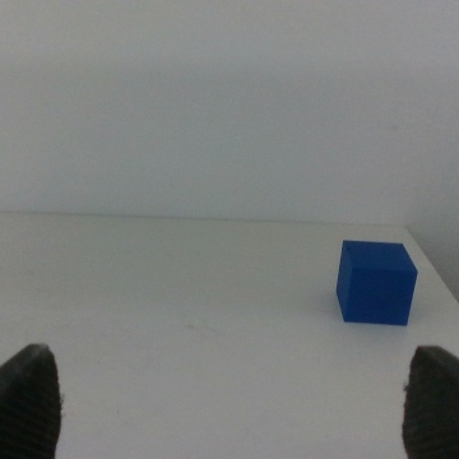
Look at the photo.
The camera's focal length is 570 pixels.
What side-to-side motion aligns the claw with the blue cube at (376, 283)?
A. right 5.2 inches
B. left 5.2 inches
A.
